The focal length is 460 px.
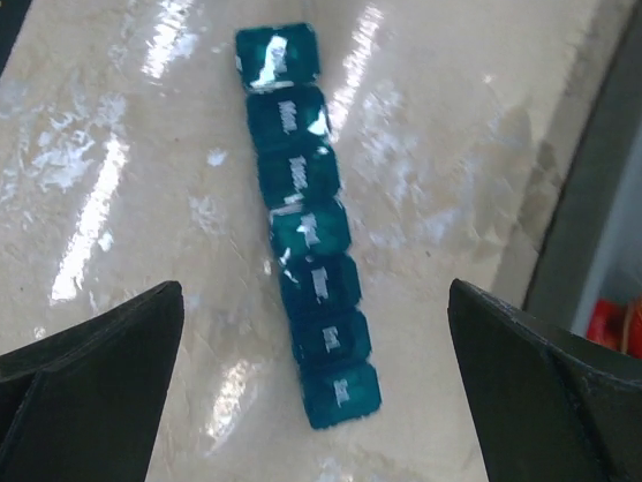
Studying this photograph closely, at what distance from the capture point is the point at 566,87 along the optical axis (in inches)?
11.07

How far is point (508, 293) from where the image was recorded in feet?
0.915

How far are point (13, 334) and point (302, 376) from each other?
0.473 feet

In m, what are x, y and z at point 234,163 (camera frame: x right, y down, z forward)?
(-0.046, -0.041, 0.240)

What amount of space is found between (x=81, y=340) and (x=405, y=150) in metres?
0.207

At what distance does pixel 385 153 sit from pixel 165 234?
12.8 cm

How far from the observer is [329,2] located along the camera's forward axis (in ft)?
0.809

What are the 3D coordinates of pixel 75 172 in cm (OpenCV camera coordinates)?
(-12.2, -3.4, 22.3)

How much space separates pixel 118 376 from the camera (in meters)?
0.101

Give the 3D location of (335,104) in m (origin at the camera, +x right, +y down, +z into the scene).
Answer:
(0.008, -0.076, 0.250)

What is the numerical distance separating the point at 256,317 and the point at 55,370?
17.0 cm

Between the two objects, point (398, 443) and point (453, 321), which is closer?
point (453, 321)

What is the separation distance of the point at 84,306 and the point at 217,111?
0.395 feet

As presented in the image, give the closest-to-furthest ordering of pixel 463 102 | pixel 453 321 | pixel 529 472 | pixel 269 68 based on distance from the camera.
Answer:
1. pixel 529 472
2. pixel 453 321
3. pixel 269 68
4. pixel 463 102

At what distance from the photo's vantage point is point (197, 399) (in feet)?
0.791

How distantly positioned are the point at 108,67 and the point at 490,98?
213 millimetres

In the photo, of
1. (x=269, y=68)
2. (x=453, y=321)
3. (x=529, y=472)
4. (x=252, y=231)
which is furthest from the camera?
(x=252, y=231)

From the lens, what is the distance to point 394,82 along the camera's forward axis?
0.257 meters

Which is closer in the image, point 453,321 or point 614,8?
point 453,321

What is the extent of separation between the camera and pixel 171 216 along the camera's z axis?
0.768 ft

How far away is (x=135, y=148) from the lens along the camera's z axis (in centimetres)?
22.9

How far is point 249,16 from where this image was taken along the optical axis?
0.238 meters
